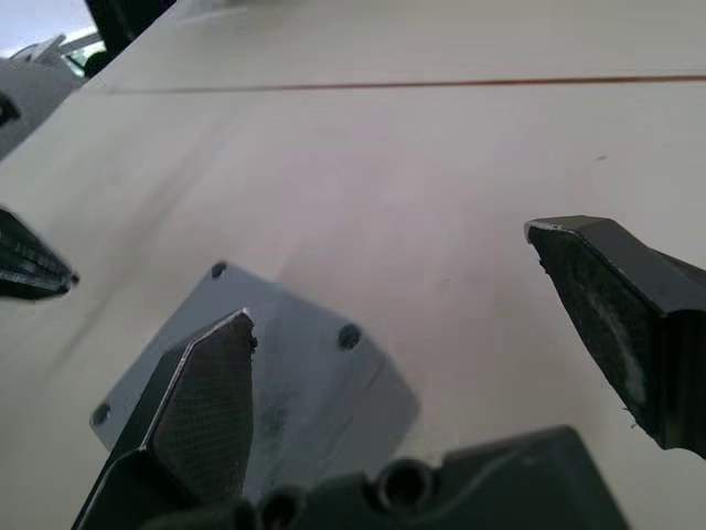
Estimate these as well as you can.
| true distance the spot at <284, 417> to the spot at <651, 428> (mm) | 79 |
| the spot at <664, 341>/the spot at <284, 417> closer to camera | spot at <664, 341> |
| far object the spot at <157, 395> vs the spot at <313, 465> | spot at <313, 465> |
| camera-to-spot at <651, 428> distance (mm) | 68 |
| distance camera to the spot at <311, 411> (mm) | 111 |
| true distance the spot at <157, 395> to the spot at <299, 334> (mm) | 58 |
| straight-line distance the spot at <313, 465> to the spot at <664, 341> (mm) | 84 |
